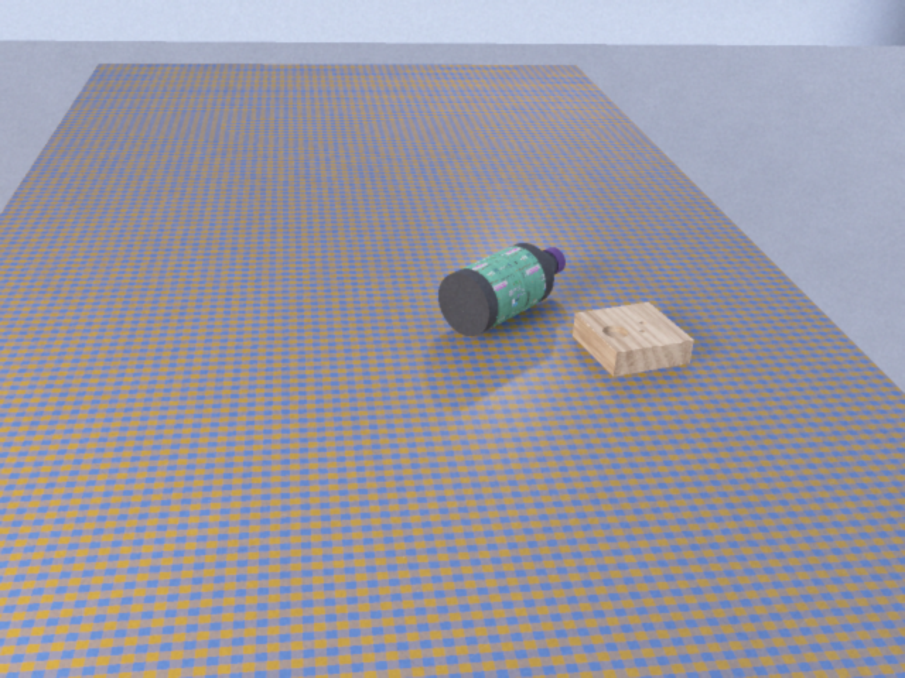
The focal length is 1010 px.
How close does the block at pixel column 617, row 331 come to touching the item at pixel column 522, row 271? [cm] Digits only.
5

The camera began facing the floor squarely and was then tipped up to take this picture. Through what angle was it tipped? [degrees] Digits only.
61

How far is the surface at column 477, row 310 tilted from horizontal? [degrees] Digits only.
90

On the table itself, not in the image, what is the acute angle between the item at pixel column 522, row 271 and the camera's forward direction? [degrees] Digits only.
40

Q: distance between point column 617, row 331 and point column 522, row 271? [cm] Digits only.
11

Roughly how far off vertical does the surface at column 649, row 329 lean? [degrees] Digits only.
88

